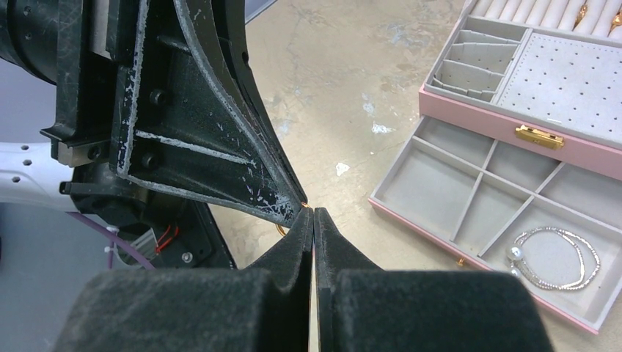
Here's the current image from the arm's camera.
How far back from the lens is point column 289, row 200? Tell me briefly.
Maybe 144 mm.
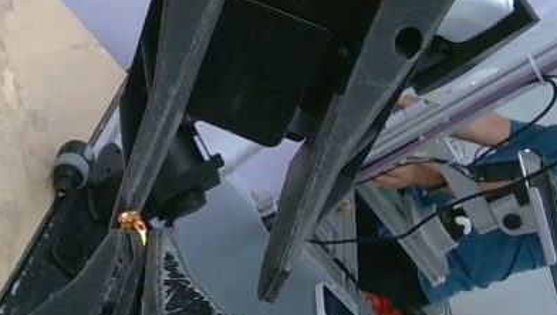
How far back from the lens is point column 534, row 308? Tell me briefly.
Maybe 2883 mm.
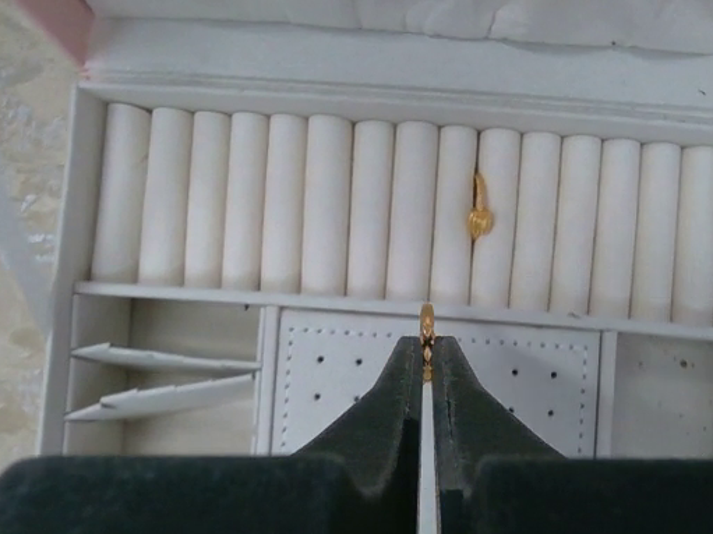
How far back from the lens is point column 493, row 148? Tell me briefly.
Maybe 195 mm.
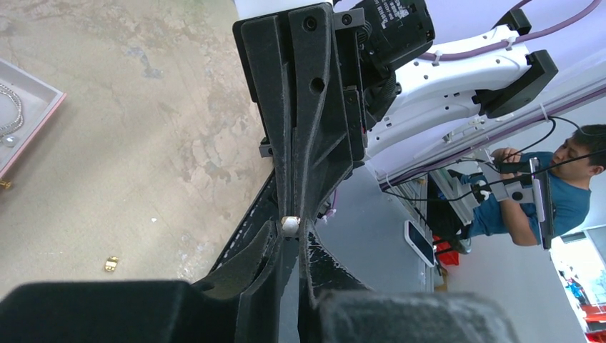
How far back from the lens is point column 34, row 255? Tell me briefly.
Maybe 279 mm.
